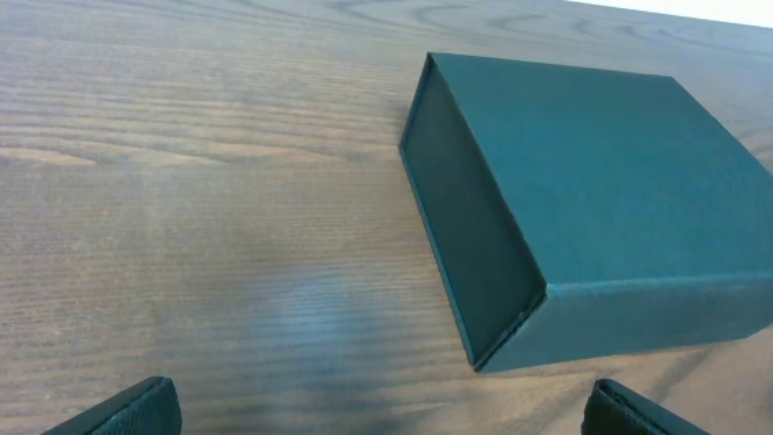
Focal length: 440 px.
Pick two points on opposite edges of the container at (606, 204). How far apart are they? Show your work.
True size ≈ 21.6 cm
Edge pixels: (423, 218), (768, 172)
Size in pixels = √((768 - 423)² + (218 - 172)²) = 348 px
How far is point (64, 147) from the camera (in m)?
0.274
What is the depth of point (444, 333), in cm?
24.9
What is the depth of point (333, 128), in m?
0.341
